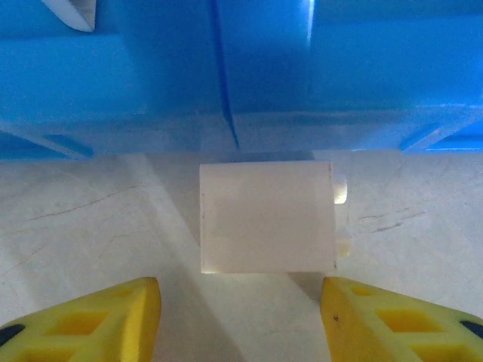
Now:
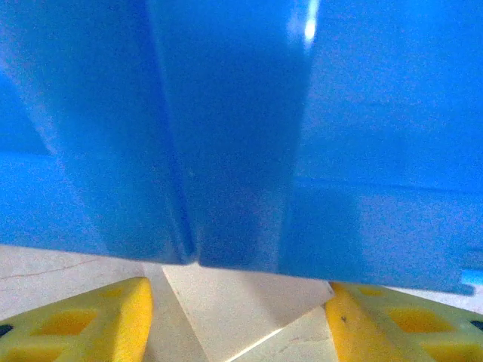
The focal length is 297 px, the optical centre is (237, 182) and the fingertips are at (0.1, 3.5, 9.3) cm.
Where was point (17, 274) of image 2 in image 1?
[48, 214]
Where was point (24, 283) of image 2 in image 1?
[55, 221]
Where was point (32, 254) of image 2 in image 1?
[61, 191]
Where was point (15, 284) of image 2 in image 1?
[46, 223]
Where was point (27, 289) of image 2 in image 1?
[57, 227]
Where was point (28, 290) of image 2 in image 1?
[58, 229]
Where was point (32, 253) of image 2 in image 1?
[62, 189]
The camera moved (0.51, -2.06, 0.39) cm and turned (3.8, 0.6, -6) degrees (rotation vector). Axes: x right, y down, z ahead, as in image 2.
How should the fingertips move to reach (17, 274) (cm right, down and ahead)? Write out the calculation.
Match in image 1: (48, 214)
Lens distortion: small
Corrected for the turn = (48, 214) rotated by (-3.8, -0.6, 6) degrees = (39, 214)
Disparity in y = 214 − 274 = -60 px
Pixels from centre = 214 − 182 = 32 px
Depth = (focal length × move down − pixels from centre × move ahead) / disparity = (297 × (-2.06) − 32 × 0.39) / (-60) = (-611.82 − 12.48) / (-60) = -624.3 / (-60) = 10.4 cm
Right of the camera = (x − centre x) × depth / focal length = (17 − 237) × 10.4 / 297 = -7.7 cm
Down from the camera = (y − centre y) × depth / focal length = (274 − 182) × 10.4 / 297 = 3.2 cm
Offset = (right, down, depth) − fingertips = (-7.7, 3.2, 10.4) − (0.1, 3.5, 9.3) = (-7.8, -0.3, 1.1) cm
Between the fingers? no
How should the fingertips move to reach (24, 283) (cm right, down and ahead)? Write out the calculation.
Match in image 1: (55, 221)
Lens distortion: small
Corrected for the turn = (55, 221) rotated by (-3.8, -0.6, 6) degrees = (45, 222)
Disparity in y = 222 − 283 = -61 px
Pixels from centre = 222 − 182 = 40 px
Depth = (focal length × move down − pixels from centre × move ahead) / disparity = (297 × (-2.06) − 40 × 0.39) / (-61) = (-611.82 − 15.6) / (-61) = -627.42 / (-61) = 10.3 cm
Right of the camera = (x − centre x) × depth / focal length = (24 − 237) × 10.3 / 297 = -7.4 cm
Down from the camera = (y − centre y) × depth / focal length = (283 − 182) × 10.3 / 297 = 3.5 cm
Offset = (right, down, depth) − fingertips = (-7.4, 3.5, 10.3) − (0.1, 3.5, 9.3) = (-7.5, 0.0, 1.0) cm
Between the fingers? no
